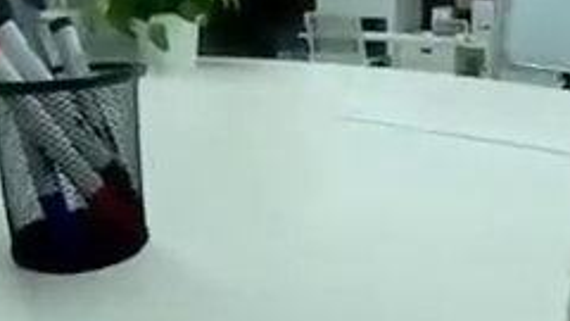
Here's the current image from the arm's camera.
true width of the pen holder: 7.2 centimeters.
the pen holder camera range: 22.8 centimeters.
